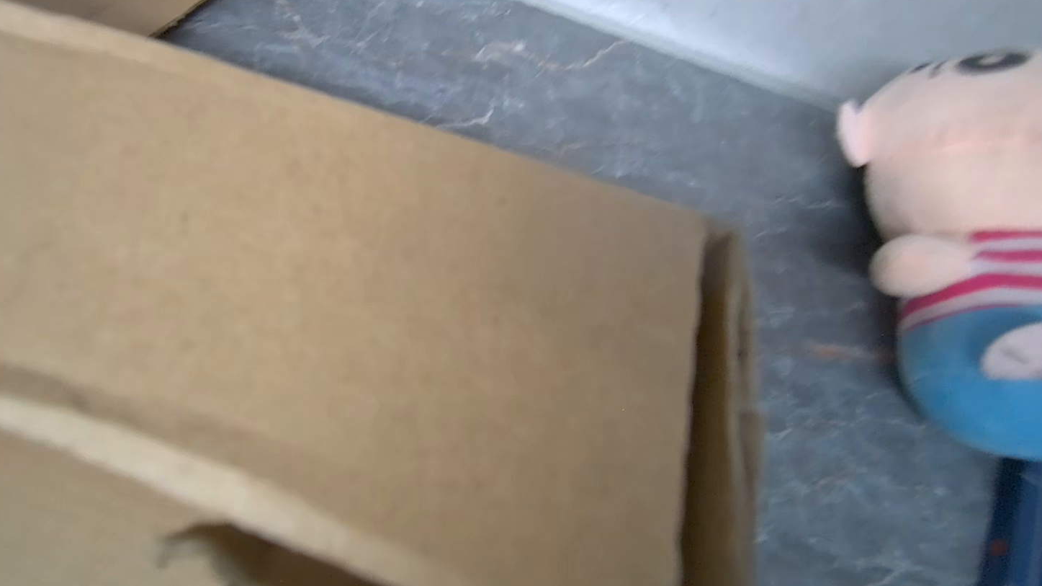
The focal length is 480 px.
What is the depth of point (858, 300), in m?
0.25
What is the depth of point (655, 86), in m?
0.30
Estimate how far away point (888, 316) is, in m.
0.25
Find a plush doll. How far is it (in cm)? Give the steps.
Pixel: (1017, 151)
Opposite edges: (1008, 50), (1008, 455)
Span in pixels = 455 - 50 = 405 px
True span: about 15.8 cm
Distance from the camera = focal length * true span / span in pixels = 480 * 15.8 / 405 = 18.7 cm
